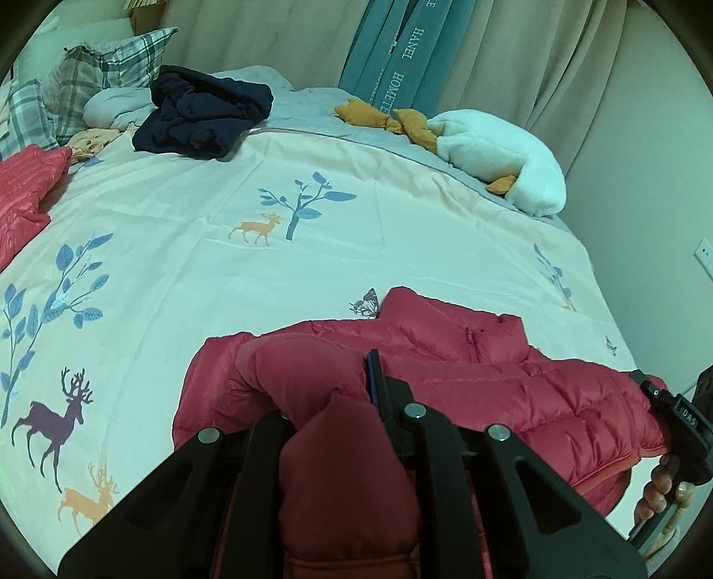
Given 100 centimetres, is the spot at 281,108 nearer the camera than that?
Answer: yes
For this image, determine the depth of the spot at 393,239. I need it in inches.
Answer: The camera is 16.7 inches from the spot at 393,239.
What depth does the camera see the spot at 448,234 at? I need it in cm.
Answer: 49.8 centimetres from the camera.
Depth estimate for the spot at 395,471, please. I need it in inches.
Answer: Depth: 2.4 inches.
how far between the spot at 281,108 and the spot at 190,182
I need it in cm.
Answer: About 44.4 centimetres.
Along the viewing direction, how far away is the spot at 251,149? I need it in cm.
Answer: Somewhere near 49.1 centimetres.
